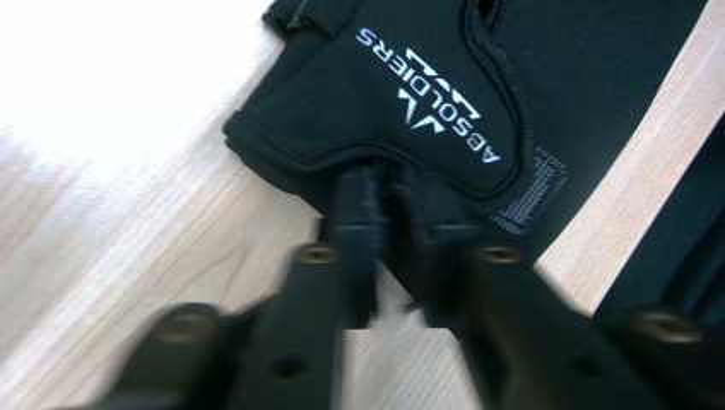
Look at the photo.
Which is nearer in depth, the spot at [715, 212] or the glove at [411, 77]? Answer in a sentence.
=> Of the spot at [715, 212] and the glove at [411, 77], nearest the camera position is the glove at [411, 77].
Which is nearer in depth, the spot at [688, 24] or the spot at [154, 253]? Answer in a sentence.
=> Of the spot at [688, 24] and the spot at [154, 253], nearest the camera position is the spot at [154, 253].
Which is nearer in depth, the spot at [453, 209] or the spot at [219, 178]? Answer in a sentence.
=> Of the spot at [453, 209] and the spot at [219, 178], nearest the camera position is the spot at [453, 209].
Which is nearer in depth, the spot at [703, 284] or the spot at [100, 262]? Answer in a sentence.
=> Of the spot at [703, 284] and the spot at [100, 262], nearest the camera position is the spot at [100, 262].
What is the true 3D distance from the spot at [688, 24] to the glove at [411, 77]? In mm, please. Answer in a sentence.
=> Taking depth into account, the spot at [688, 24] and the glove at [411, 77] are 129 millimetres apart.
